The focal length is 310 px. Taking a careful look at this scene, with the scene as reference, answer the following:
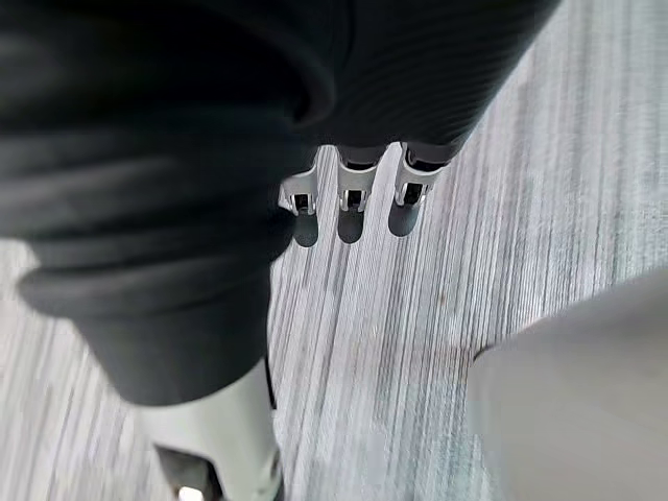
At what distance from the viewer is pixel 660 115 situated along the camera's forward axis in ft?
1.47

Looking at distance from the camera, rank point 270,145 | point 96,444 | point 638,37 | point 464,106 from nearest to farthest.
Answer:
point 270,145 < point 464,106 < point 638,37 < point 96,444

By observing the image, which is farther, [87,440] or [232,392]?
[87,440]

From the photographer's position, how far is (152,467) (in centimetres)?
70.9

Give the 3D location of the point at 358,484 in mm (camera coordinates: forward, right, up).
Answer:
(527, 55, -372)

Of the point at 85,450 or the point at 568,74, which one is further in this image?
the point at 85,450

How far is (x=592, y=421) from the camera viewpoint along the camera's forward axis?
249 millimetres

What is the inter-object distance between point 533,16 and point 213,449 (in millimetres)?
102

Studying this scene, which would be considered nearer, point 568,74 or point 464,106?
point 464,106

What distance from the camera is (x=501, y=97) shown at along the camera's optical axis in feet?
1.77

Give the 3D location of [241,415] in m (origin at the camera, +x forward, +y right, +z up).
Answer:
(0.066, -0.018, -0.032)

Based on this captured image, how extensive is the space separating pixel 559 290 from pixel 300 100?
21.45 inches

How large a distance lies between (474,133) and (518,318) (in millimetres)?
322

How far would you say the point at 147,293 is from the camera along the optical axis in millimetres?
50

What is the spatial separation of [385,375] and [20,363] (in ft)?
3.95

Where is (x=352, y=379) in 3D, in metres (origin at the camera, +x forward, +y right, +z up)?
(0.561, 0.047, -0.207)

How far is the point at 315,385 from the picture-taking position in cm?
58.5

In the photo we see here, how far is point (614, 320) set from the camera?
21.8 cm

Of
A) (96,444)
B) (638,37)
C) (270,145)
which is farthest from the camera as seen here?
(96,444)

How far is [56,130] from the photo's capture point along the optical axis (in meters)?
0.04

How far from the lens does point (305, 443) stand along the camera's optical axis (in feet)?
1.89

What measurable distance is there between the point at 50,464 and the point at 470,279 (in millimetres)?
1197

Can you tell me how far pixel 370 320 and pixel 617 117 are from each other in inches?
19.60
